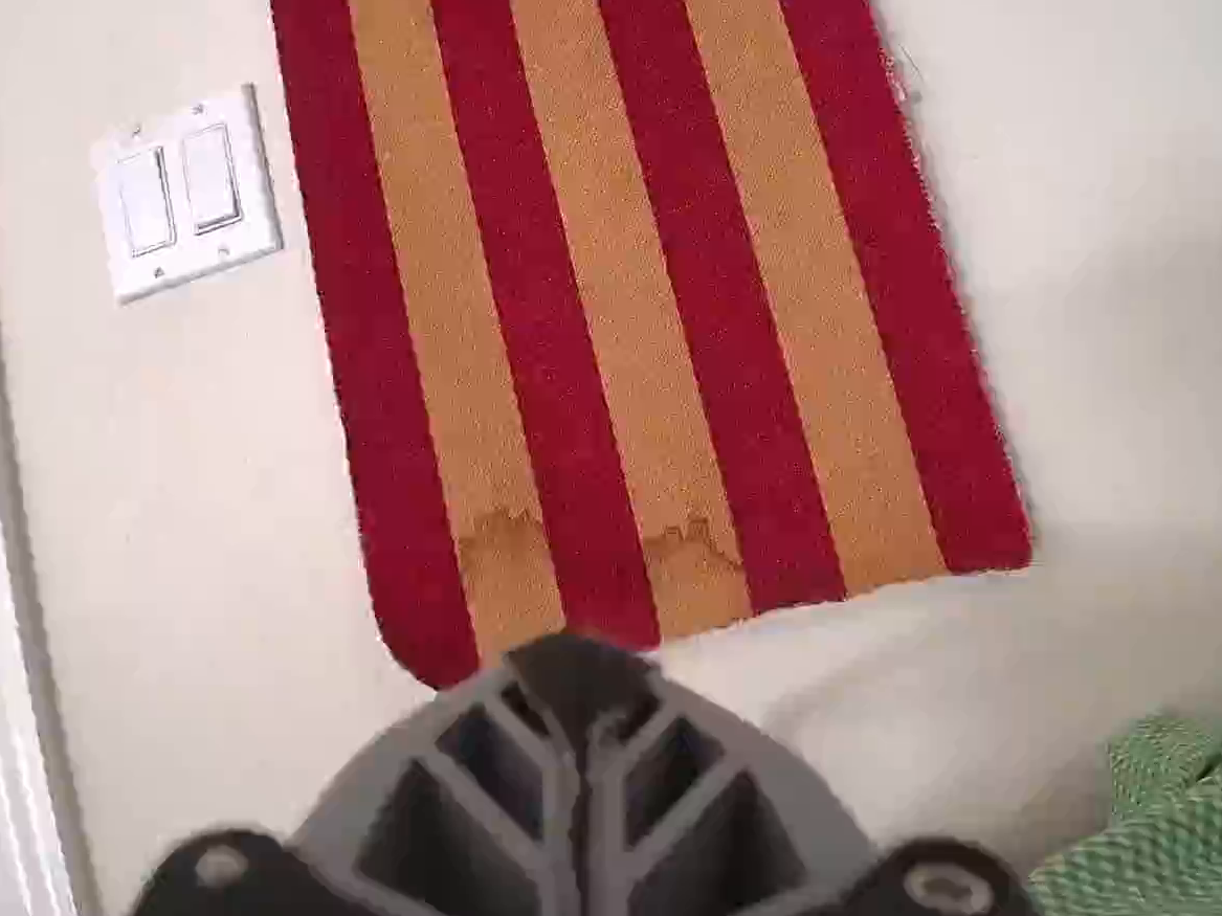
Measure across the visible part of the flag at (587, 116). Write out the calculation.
Physical size ≈ 34.2 cm
Opposite edges: (304, 203), (877, 28)
Size in pixels = √((877 - 304)² + (203 - 28)²) = 599 px
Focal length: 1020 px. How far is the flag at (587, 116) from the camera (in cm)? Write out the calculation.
Depth = focal length · physical size / size in pixels = 1020 · 34.2 / 599 = 58.2 cm
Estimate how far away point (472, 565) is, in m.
0.55
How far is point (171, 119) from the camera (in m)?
0.63
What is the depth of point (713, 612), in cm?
52.2
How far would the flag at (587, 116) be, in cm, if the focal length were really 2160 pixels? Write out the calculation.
Depth = focal length · physical size / size in pixels = 2160 · 34.2 / 599 = 123.3 cm
